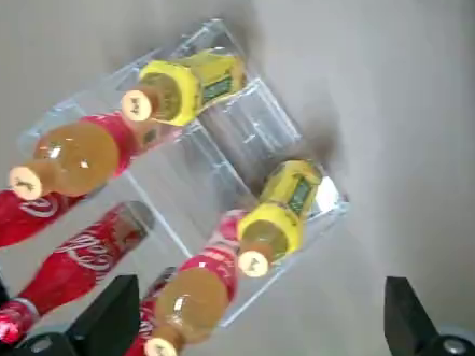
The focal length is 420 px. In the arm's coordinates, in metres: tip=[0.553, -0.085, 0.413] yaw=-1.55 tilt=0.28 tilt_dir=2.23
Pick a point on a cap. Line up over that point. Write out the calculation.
Cap: pixel (30, 180)
Where the gripper would land: (357, 96)
Offset right in the picture ~ -0.228 m
Offset up in the picture ~ -0.022 m
Picture right, in the arm's axes = (cos(yaw), sin(yaw)) = (cos(-1.55), sin(-1.55)) = (0.021, -1.000)
Picture up, in the arm's axes = (-sin(yaw), cos(yaw)) = (1.000, 0.021)
Move = offset right * picture right + offset up * picture up = -0.228 * (0.021, -1.000) + (-0.022) * (1.000, 0.021) = (-0.027, 0.228) m
New position = tip + move = (0.553, -0.085) + (-0.027, 0.228) = (0.526, 0.143) m
Distance to move = sqrt((-0.027)**2 + 0.228**2) = 0.230 m
Lined up to begin with (within 0.02 m)? 0.230 >= 0.02, so no
